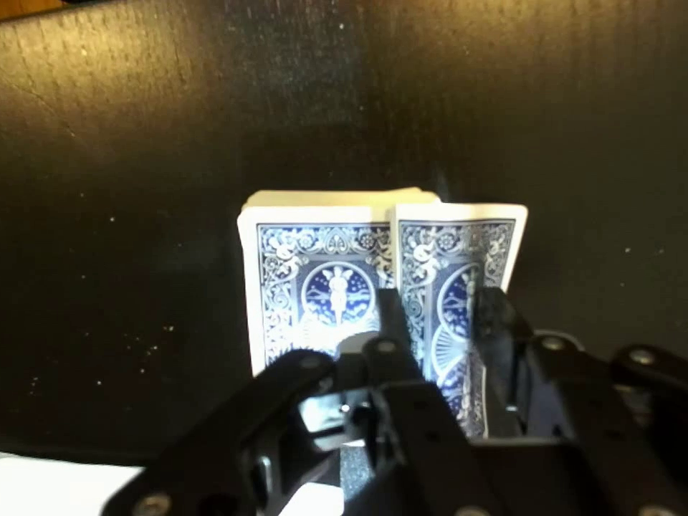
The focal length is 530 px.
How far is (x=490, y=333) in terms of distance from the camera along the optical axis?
0.158m

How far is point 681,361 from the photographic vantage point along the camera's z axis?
118 millimetres

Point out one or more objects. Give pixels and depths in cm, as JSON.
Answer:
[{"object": "bowed card", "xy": [449, 337], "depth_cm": 16.8}]

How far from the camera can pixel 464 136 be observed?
0.574 ft

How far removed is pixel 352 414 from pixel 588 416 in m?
0.050

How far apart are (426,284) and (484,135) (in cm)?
5.4

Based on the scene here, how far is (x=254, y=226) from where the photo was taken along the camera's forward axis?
17.8 cm

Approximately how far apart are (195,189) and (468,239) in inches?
3.74

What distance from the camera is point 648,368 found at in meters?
0.115

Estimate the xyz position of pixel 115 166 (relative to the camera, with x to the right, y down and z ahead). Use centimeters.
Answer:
(-8.0, -3.2, 18.4)

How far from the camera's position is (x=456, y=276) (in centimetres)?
16.4

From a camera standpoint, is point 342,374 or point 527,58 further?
point 527,58

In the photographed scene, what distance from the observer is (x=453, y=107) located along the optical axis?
6.81 inches

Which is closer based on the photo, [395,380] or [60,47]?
[395,380]

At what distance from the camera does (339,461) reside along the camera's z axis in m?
0.212

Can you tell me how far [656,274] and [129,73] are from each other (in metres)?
0.193

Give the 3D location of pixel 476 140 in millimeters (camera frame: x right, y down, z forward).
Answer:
(44, -39, 175)

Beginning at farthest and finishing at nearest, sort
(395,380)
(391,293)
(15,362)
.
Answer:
(15,362), (391,293), (395,380)
